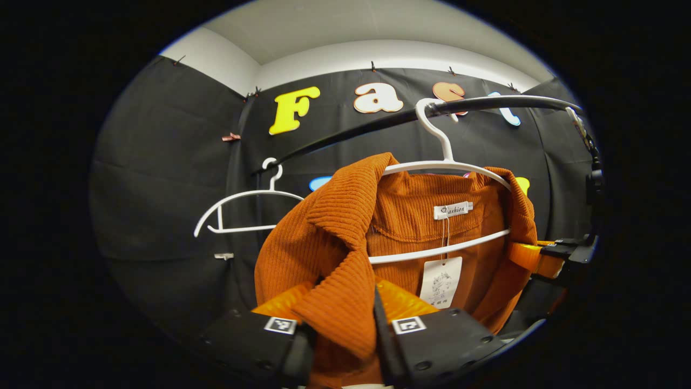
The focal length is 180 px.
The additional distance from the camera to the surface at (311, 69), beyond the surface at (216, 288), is 35 cm.
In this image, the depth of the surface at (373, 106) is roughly 74 cm.
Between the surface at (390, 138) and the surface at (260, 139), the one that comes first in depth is the surface at (390, 138).
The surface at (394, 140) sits 69 cm from the camera.
